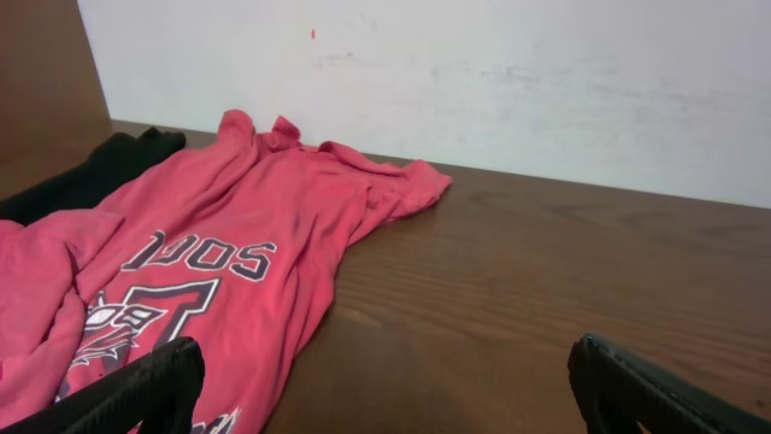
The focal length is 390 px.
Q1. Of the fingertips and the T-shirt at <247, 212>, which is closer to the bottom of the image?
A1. the fingertips

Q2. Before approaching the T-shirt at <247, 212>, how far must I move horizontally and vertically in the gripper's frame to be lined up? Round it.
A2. 14 cm to the left, 10 cm down

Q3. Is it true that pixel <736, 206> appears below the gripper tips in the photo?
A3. no

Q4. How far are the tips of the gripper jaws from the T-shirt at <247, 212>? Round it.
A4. 33 cm

